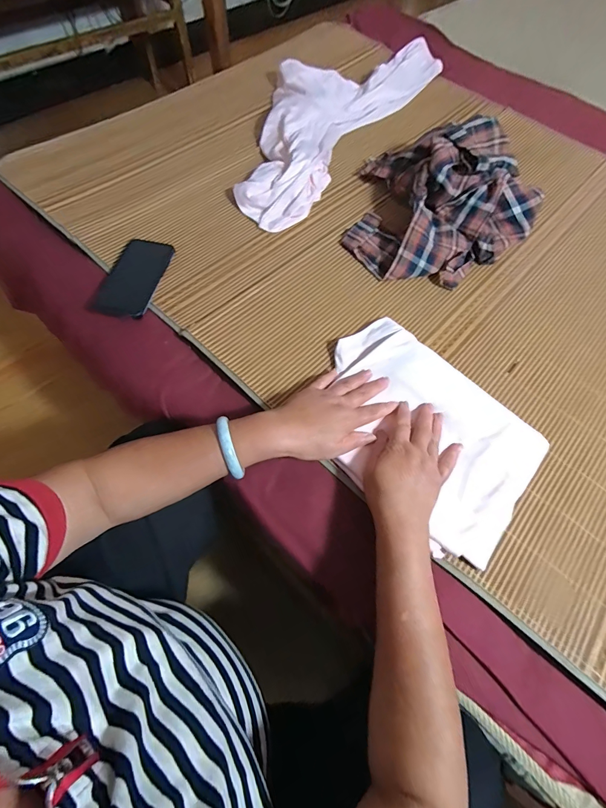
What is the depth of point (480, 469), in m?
0.480
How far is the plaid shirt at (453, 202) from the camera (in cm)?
65.0
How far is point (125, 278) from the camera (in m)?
0.596
